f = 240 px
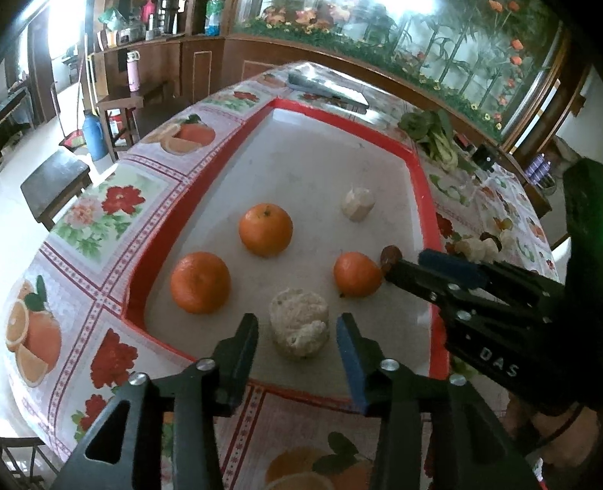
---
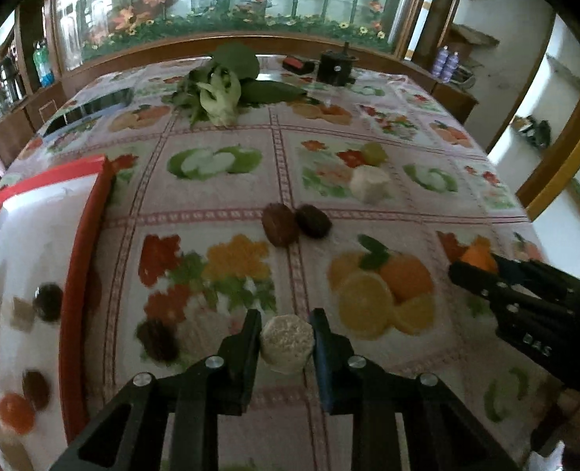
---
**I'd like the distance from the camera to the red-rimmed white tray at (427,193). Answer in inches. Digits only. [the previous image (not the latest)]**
8.7

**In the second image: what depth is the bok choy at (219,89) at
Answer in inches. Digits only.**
8.8

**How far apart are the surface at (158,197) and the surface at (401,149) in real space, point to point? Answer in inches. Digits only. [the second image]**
10.6

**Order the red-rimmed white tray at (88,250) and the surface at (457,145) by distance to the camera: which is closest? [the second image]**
red-rimmed white tray at (88,250)

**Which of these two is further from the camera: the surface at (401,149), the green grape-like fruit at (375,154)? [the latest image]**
surface at (401,149)

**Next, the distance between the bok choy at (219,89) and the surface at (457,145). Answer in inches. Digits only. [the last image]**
13.9

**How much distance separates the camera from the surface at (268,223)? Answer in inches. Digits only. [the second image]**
5.9

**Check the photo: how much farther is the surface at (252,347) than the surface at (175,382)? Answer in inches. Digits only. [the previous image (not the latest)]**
1.2

